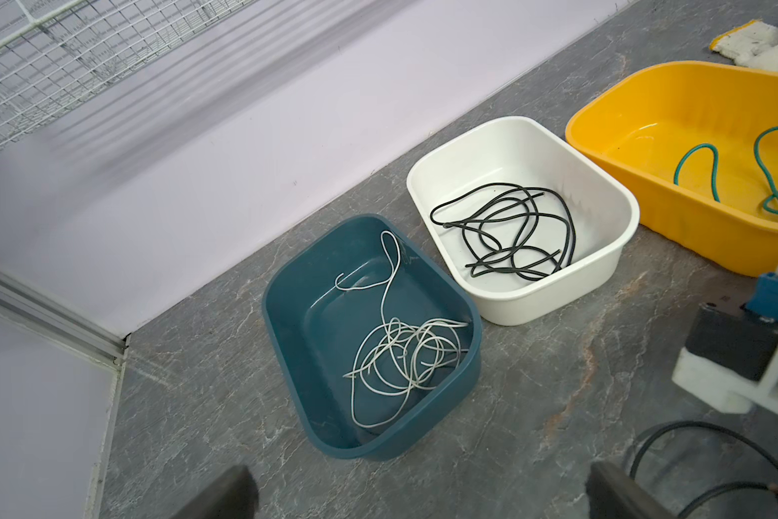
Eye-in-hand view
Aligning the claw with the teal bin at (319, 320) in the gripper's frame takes 0.110m to the left and 0.123m down.
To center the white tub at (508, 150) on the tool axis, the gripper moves 0.128m to the right and 0.048m up.
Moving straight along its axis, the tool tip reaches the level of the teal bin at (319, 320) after 0.293m.
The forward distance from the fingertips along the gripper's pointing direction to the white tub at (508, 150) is 0.400m.
